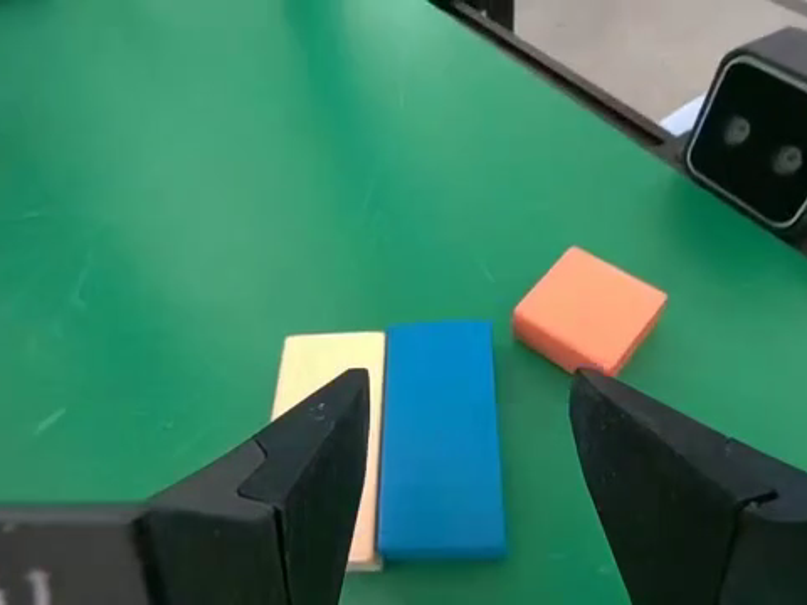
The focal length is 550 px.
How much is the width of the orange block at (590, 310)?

around 3.2 cm

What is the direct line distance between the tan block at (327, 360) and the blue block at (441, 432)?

around 3.7 cm

